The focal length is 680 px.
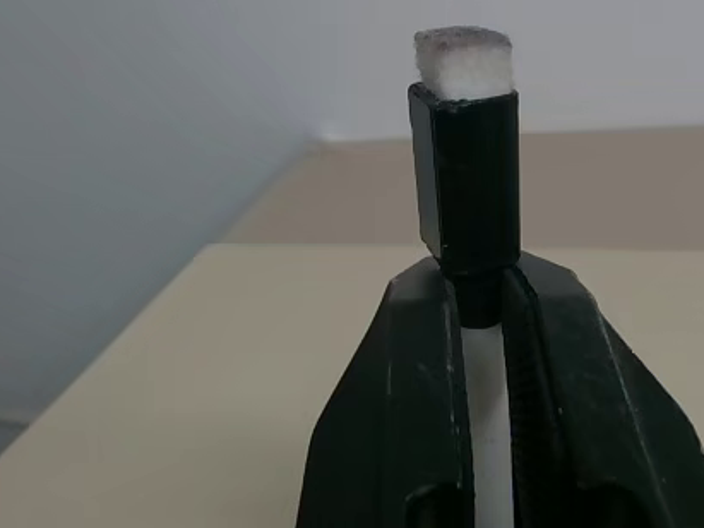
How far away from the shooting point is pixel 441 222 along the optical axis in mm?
86

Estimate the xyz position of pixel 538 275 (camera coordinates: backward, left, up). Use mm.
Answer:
(-86, -24, -1)

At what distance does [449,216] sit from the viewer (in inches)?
3.38

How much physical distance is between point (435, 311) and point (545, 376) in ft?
0.059

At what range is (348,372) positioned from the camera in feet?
0.244

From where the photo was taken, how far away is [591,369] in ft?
0.220

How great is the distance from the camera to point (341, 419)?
0.222 ft

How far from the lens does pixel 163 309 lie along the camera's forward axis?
45.5cm

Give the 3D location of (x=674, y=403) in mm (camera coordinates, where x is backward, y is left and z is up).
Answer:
(-65, -32, -14)

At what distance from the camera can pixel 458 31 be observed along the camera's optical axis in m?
0.080

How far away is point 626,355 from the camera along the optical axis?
7.0cm

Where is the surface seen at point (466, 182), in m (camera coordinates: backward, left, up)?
(-0.084, -0.014, 0.010)

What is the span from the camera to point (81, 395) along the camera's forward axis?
0.392 m
